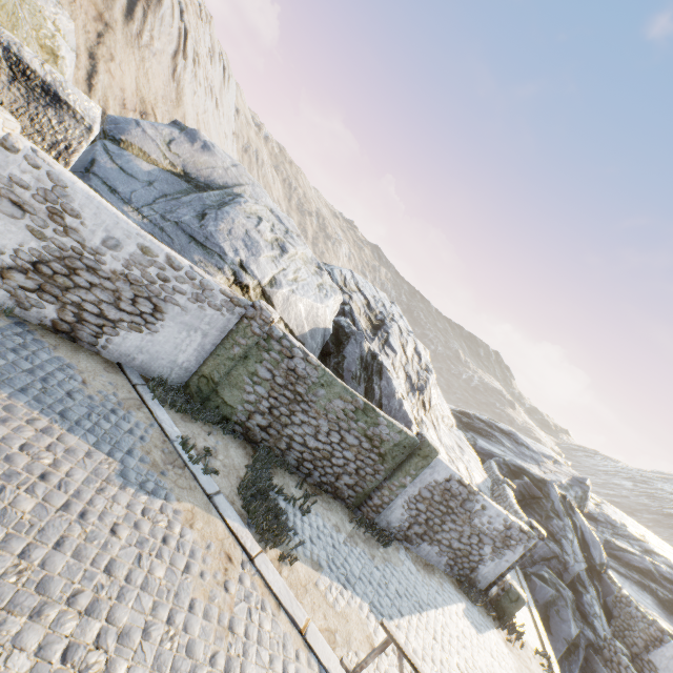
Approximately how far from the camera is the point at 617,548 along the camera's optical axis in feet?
80.1

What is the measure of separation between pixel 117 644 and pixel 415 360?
58.9ft

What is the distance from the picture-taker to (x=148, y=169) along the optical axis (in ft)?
32.8

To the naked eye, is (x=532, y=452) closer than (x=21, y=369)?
No

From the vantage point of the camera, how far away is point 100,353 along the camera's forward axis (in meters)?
7.79

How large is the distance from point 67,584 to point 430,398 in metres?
17.2

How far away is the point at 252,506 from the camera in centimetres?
714

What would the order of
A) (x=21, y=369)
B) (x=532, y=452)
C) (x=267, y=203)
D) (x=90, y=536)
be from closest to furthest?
(x=90, y=536)
(x=21, y=369)
(x=267, y=203)
(x=532, y=452)

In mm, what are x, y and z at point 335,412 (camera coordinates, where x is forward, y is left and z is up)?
(9461, 15, -2143)

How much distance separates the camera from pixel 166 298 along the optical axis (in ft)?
25.5

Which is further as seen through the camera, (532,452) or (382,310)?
(532,452)

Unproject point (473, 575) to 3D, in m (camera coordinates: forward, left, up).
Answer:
(11.85, -4.83, -8.43)

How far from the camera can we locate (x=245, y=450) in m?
8.92

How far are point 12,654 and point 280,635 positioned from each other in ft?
11.8

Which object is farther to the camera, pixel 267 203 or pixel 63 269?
pixel 267 203

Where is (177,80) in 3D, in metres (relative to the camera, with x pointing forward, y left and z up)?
(28.28, 13.39, 21.52)

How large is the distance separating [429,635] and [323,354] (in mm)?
8687

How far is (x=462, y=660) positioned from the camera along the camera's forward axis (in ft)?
27.5

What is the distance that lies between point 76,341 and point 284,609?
697cm

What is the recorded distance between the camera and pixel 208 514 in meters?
6.41

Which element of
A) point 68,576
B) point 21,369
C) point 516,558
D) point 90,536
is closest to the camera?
point 68,576

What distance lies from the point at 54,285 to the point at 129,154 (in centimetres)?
512

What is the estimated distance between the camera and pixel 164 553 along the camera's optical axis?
17.1ft
